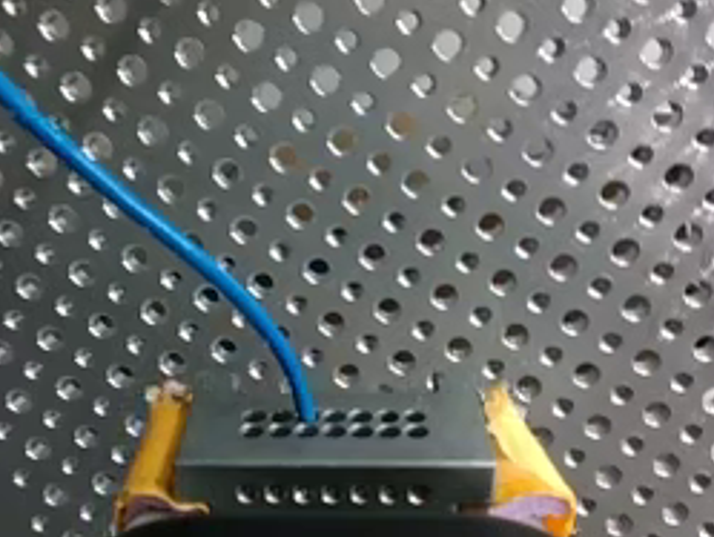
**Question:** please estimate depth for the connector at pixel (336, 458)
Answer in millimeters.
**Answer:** That's 109 millimeters.

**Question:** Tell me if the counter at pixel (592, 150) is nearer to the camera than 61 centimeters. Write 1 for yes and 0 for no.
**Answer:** 1

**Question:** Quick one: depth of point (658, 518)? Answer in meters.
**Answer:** Roughly 0.315 meters.

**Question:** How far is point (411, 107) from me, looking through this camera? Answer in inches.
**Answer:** The camera is 11.1 inches from point (411, 107).

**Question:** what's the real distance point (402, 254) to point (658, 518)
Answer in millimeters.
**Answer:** Estimated: 135 millimeters.

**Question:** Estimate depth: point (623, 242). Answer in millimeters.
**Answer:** 296 millimeters from the camera.

